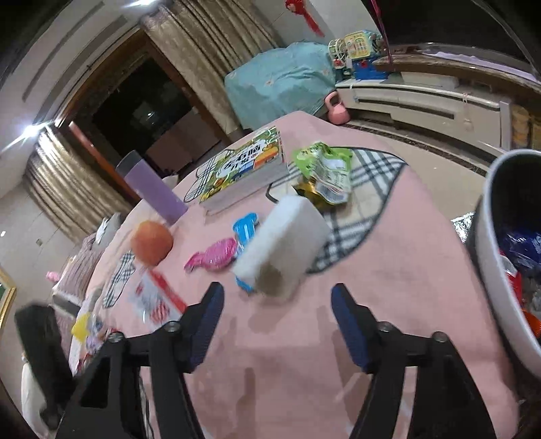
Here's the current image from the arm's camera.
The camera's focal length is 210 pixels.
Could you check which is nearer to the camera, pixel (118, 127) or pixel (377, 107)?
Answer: pixel (377, 107)
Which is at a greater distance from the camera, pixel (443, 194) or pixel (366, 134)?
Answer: pixel (443, 194)
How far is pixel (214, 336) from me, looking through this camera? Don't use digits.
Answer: eighteen centimetres
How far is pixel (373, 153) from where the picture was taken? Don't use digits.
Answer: twenty-two centimetres
